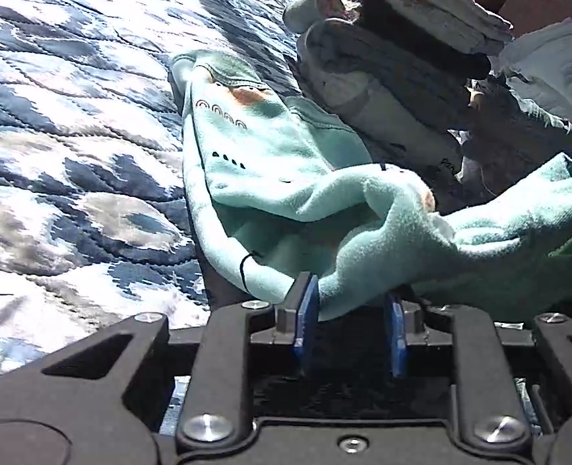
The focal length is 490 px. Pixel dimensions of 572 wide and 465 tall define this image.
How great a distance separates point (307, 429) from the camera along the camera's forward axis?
0.216 feet

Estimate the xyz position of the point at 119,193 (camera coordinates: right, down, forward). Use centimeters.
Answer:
(-8.7, -1.8, 24.6)

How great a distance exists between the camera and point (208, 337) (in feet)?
0.31

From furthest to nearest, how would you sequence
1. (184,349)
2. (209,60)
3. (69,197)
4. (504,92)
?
(504,92) > (209,60) > (69,197) > (184,349)

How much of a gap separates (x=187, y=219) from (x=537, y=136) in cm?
51.4

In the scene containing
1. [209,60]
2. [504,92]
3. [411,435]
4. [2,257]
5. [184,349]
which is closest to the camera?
[411,435]

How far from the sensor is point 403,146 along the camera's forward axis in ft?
1.80

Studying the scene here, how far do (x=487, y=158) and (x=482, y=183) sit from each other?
0.04 metres

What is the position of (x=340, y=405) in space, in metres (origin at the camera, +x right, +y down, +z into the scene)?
(0.024, 0.084, 0.227)

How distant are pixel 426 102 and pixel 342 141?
0.21 m

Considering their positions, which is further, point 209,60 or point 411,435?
point 209,60

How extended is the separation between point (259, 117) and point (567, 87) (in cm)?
93.9

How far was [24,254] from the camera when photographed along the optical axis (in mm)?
183

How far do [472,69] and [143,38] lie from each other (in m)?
0.42

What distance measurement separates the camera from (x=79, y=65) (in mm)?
308

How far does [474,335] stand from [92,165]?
215 millimetres

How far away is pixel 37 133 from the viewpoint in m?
0.23

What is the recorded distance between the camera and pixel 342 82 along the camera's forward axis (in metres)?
0.52

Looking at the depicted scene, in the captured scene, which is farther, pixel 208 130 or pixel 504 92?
pixel 504 92

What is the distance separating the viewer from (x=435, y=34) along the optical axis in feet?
1.81

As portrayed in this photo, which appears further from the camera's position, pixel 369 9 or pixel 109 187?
pixel 369 9

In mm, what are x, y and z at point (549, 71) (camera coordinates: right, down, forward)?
(622, -376, 1003)

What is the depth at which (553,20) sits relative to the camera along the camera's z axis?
4.085 ft
